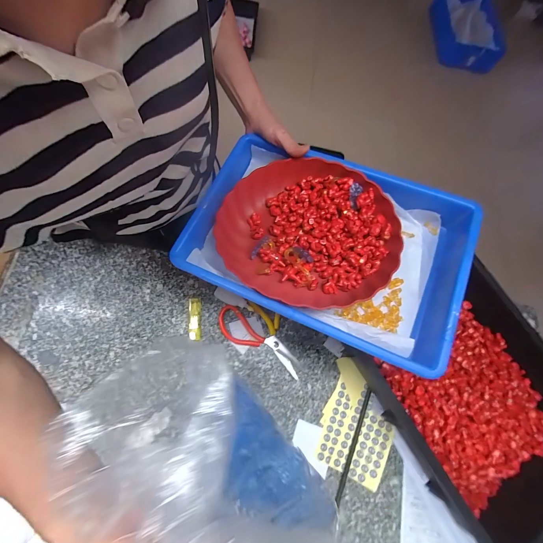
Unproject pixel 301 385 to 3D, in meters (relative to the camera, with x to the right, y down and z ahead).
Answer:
(0.055, 0.213, 0.496)

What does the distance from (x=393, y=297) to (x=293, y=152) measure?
0.849 ft

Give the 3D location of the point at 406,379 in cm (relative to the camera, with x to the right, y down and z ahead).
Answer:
(24.1, 19.3, 47.7)

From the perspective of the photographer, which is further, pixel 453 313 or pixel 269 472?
pixel 453 313

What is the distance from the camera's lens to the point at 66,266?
50.3cm

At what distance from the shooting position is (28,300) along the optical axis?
18.87 inches

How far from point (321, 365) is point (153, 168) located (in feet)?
1.42

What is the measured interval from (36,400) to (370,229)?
425 mm

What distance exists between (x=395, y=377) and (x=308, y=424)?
0.579 ft

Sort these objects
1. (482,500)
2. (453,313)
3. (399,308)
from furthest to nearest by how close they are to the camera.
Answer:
(482,500) → (399,308) → (453,313)

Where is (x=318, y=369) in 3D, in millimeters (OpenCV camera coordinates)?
(90, 188, 510)

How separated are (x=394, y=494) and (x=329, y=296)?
0.39m

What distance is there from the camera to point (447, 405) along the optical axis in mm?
480

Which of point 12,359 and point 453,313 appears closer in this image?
point 12,359

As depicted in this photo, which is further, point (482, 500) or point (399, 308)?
point (482, 500)

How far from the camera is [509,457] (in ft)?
1.56

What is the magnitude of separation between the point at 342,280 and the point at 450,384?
323 millimetres

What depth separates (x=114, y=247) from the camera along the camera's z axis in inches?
20.67

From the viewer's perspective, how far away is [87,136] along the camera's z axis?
8.36 inches

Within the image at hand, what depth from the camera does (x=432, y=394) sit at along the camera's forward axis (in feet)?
1.55

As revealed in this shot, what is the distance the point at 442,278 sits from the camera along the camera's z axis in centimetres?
38.3

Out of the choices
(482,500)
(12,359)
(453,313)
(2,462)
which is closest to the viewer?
(2,462)

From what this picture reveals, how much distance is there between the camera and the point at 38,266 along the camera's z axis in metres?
0.50
